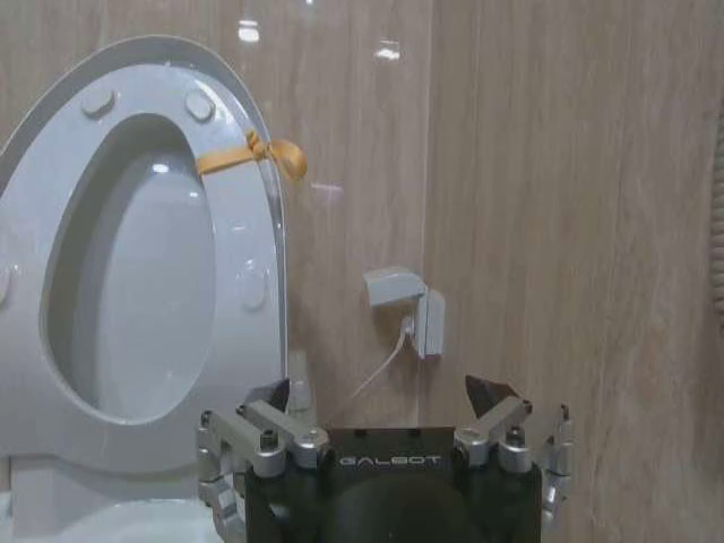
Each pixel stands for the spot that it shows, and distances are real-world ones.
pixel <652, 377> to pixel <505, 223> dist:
0.29 meters
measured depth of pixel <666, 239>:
0.32 meters
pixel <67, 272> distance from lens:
0.46 meters
